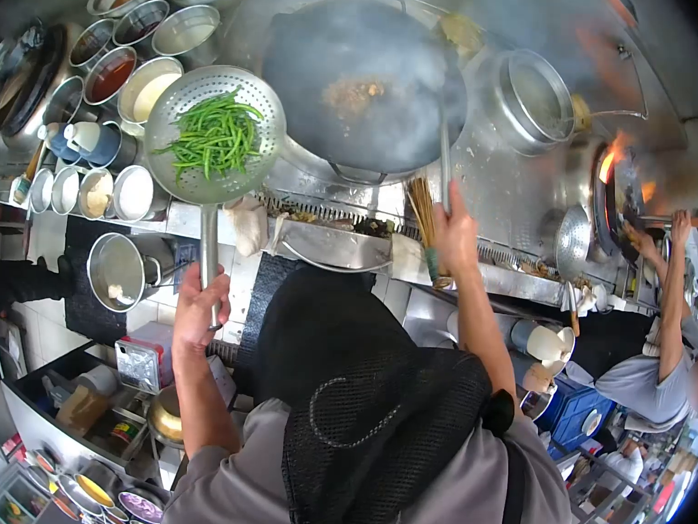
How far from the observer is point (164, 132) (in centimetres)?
35.8

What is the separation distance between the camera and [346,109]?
590 millimetres

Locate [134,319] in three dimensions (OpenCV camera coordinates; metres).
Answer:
(-1.218, 0.343, 1.237)

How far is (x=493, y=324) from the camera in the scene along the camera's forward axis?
15.29 inches

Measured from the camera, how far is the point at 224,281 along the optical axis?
1.253 ft

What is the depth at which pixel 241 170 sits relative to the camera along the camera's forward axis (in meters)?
0.445

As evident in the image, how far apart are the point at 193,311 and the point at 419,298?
3.579 feet

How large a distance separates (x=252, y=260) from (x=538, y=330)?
4.224 ft

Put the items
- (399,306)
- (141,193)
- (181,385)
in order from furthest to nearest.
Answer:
(399,306), (141,193), (181,385)

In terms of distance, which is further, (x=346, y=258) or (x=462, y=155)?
(x=462, y=155)

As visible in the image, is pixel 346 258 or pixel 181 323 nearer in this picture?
pixel 181 323

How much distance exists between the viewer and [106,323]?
1204 mm

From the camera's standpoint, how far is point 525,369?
630 mm

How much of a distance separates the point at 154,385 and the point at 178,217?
3.107 feet

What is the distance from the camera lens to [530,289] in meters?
0.771

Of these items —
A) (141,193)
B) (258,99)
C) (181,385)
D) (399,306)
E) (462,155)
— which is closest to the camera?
(181,385)

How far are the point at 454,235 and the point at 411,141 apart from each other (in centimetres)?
23.9

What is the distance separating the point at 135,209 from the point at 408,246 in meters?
0.620

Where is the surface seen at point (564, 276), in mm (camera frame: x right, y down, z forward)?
(825, 60, 840)

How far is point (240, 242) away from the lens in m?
0.556

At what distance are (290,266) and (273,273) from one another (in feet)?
0.305

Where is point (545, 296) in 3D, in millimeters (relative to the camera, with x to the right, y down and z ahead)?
(682, 120, 793)
